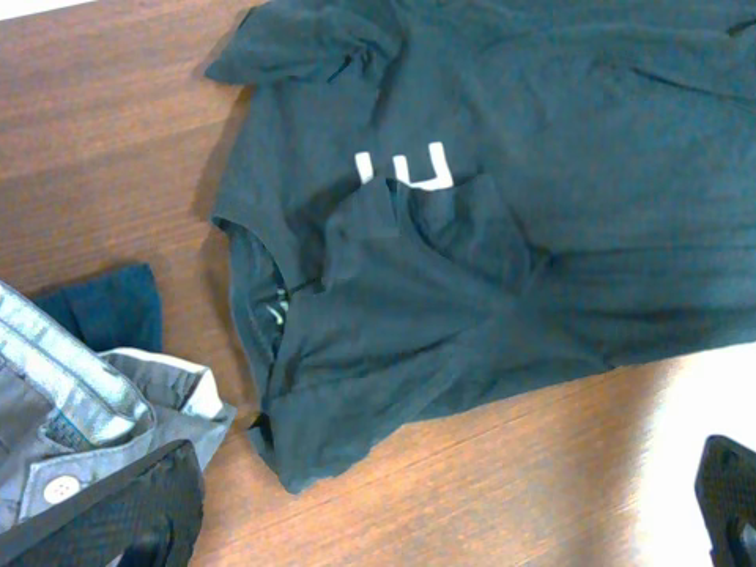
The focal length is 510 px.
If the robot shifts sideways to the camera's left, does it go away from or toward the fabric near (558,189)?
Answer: away from
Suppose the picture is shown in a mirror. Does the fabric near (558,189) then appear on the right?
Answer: no
